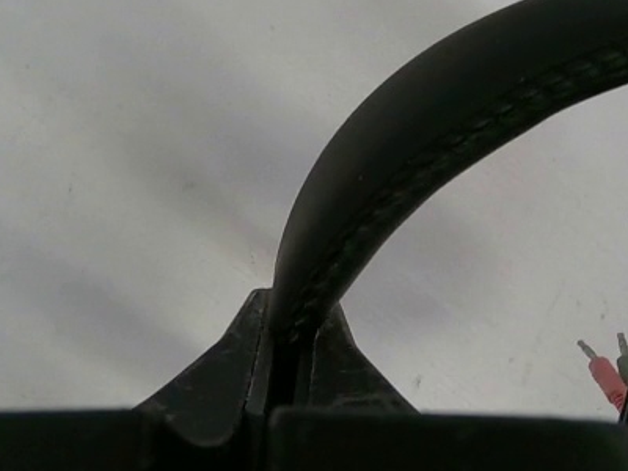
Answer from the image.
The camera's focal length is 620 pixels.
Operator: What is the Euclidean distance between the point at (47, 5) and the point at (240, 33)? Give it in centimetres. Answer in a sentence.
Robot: A straight line from the point at (47, 5) to the point at (240, 33) would be 9.2 cm long.
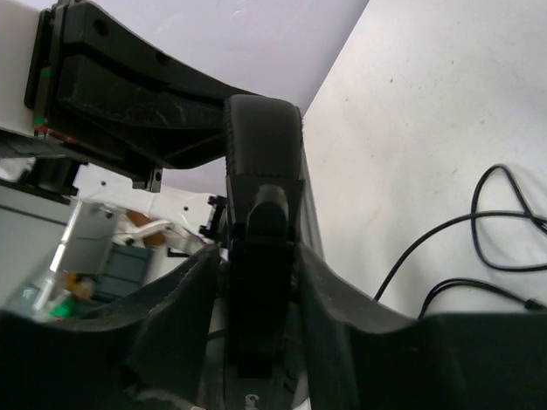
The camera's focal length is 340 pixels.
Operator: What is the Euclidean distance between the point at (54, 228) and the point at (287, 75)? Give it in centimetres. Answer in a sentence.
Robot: A straight line from the point at (54, 228) to the point at (287, 75) would be 237.4 cm long.
